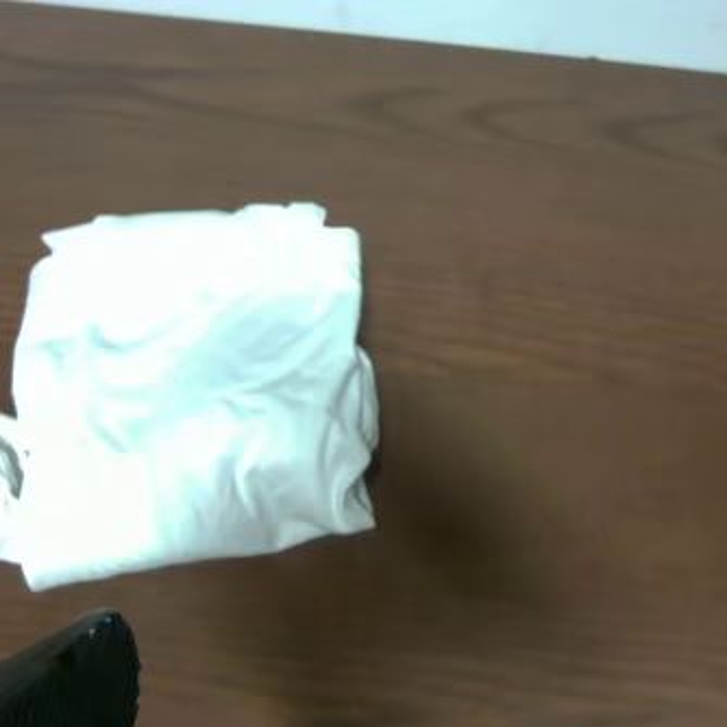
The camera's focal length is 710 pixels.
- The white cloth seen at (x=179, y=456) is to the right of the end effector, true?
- No
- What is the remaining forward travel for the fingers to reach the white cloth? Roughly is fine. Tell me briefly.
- Roughly 19 centimetres ahead of the tips.
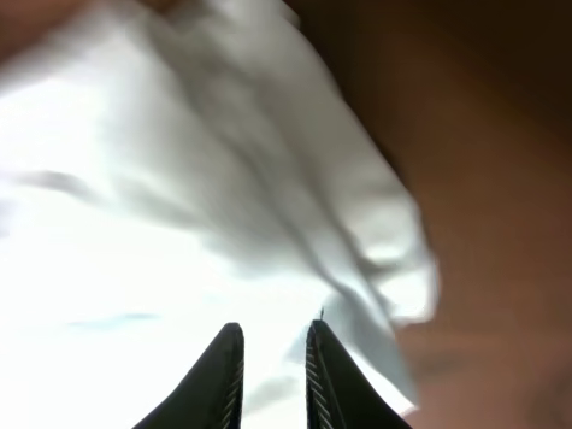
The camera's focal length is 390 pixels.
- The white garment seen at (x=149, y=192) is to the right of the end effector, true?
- No
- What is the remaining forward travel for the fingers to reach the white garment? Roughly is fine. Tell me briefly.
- Roughly 10 centimetres ahead of the tips.
